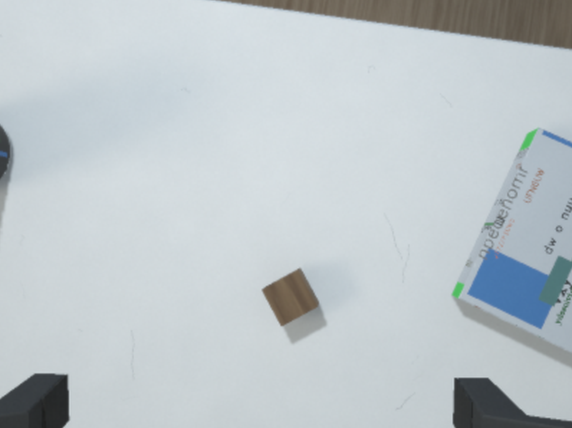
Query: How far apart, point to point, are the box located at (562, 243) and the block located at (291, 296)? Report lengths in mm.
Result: 157 mm
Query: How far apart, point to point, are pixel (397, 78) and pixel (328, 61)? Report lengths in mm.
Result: 45 mm
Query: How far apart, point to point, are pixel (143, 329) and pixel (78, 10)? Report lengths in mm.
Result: 213 mm
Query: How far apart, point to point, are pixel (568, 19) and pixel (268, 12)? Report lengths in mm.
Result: 793 mm
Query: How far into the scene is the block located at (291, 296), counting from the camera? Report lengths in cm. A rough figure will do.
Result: 34 cm
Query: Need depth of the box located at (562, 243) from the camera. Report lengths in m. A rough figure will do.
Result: 0.32 m
